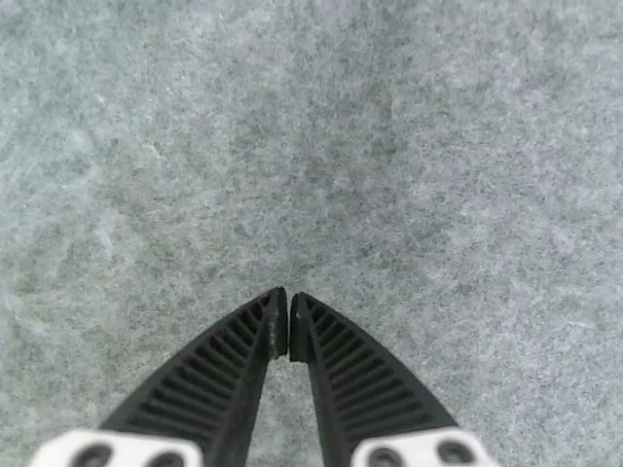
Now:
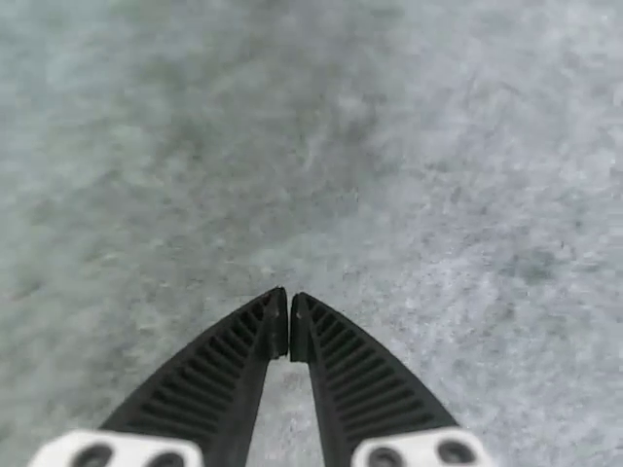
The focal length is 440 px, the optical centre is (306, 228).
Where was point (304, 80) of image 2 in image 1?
out of view
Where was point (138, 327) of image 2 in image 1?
[456, 212]
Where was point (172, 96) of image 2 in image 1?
[549, 39]
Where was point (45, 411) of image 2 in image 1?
[349, 257]
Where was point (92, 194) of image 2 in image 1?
[461, 91]
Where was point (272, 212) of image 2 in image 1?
[595, 156]
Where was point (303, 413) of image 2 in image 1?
[568, 337]
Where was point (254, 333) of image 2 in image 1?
on the gripper
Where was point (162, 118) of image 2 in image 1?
[535, 52]
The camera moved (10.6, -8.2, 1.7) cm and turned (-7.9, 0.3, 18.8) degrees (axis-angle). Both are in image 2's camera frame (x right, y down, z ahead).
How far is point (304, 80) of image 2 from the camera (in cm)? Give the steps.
Same point in image 1: out of view, so can't triangulate
Depth ≈ 14.8 cm
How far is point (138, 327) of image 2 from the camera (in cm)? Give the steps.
Same point in image 1: (456, 212)
Lens distortion: small
Corrected for the turn = (456, 212) rotated by (7.9, -0.3, -18.8) degrees = (433, 103)
Disparity in x = 433 − 138 = 295 px
Pixels from centre = 433 − 306 = 127 px
Depth = (focal length × move right − pixels from centre × move ahead) ÷ disparity = (440 × 10.6 − 127 × 1.7) ÷ 295 = (4664 − 215.9) ÷ 295 = 4448.1 ÷ 295 = 15.1 cm
